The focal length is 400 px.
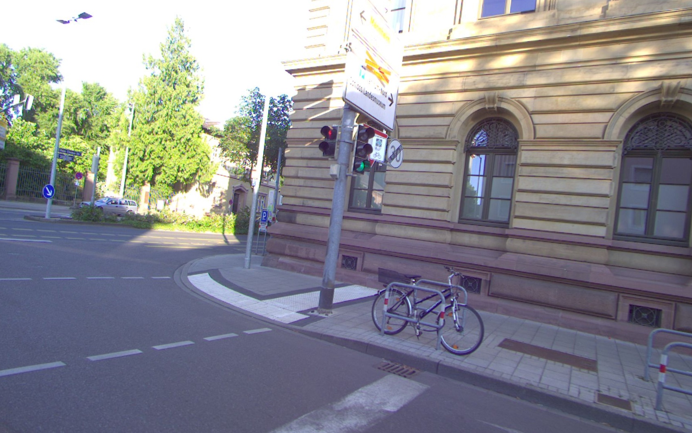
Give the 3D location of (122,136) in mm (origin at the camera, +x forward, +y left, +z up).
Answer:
(37722, 20707, 7128)

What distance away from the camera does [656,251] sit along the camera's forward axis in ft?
24.5

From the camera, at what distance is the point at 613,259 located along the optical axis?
7842 mm

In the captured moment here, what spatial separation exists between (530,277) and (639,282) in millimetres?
1807

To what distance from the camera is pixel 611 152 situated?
25.5 ft

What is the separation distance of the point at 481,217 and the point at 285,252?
535 centimetres

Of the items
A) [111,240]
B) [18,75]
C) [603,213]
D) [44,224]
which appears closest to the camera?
[603,213]

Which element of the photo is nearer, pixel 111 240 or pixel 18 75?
pixel 111 240

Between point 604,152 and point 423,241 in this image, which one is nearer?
point 604,152

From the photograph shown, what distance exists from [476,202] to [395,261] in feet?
7.71

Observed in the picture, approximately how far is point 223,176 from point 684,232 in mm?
47500

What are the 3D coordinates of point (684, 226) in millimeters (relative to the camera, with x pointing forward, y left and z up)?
(7572, -6379, -178)

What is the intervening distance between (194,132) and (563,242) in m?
39.8

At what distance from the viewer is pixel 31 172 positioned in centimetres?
3289

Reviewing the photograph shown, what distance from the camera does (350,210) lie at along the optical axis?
11189 mm

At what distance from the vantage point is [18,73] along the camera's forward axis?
57.9 metres

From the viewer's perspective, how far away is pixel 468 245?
930 cm

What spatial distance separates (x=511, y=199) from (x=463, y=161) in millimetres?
1377

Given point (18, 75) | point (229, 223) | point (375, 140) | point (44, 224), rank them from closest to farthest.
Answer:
1. point (375, 140)
2. point (44, 224)
3. point (229, 223)
4. point (18, 75)

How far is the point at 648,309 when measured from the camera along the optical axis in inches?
287

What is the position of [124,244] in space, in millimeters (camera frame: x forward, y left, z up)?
(14027, 7699, -933)

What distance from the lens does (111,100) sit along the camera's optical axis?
6456cm

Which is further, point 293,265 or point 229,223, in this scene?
point 229,223
